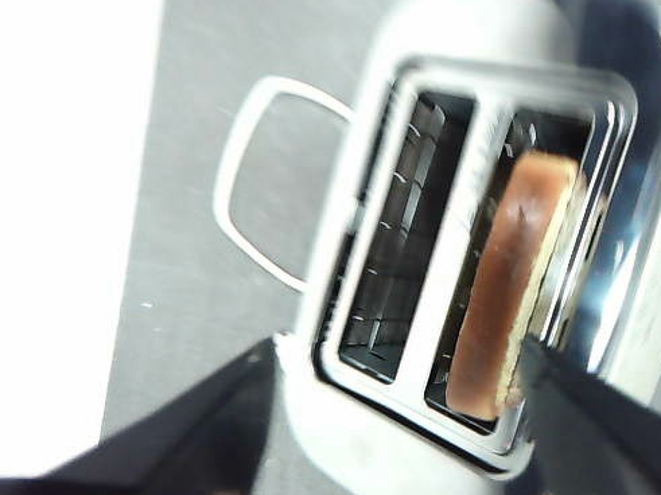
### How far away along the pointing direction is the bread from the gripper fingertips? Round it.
10 cm

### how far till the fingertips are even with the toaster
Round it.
13 cm

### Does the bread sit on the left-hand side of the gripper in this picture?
no

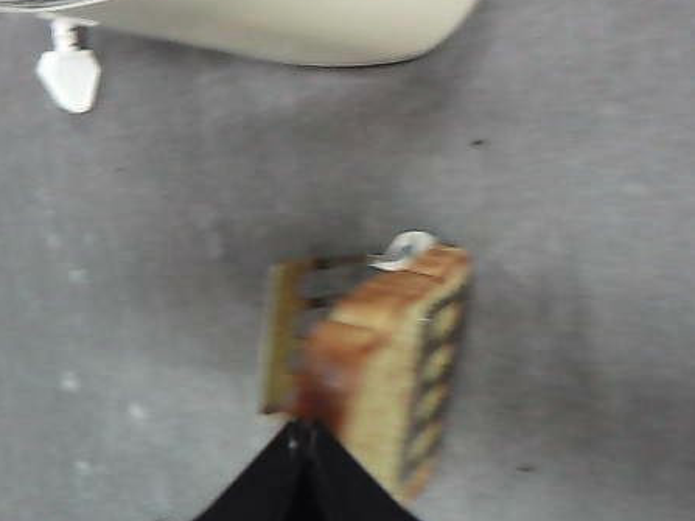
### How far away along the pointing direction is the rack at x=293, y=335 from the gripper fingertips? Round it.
19 cm

